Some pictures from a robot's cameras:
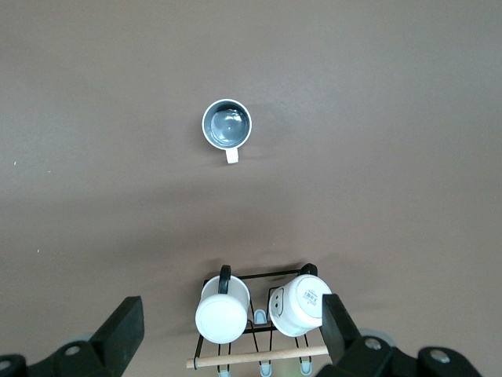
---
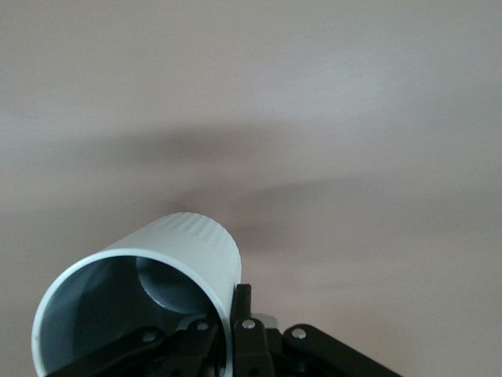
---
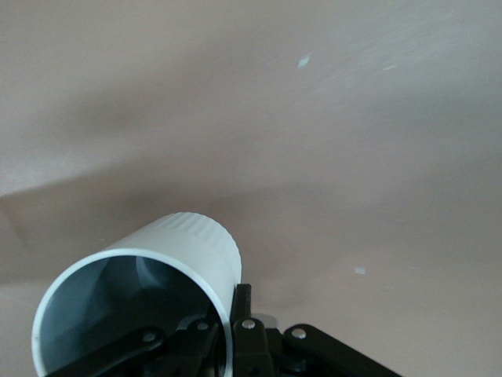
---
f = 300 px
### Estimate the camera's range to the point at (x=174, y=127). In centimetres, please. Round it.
26

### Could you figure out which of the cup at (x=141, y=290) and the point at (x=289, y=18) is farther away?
point at (x=289, y=18)

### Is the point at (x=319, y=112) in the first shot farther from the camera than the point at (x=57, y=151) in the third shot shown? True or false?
True

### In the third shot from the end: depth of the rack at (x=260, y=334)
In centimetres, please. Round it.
67

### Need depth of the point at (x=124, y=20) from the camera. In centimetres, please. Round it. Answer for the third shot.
25

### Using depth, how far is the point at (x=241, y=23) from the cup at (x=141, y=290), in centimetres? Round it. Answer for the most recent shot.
21

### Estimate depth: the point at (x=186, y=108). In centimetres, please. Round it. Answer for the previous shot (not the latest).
27

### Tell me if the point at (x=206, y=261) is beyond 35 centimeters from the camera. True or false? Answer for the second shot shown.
False

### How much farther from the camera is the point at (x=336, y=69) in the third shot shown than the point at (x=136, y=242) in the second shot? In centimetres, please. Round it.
11

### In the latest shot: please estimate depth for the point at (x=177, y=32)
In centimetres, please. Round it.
25

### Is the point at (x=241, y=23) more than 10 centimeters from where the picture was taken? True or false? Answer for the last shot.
True

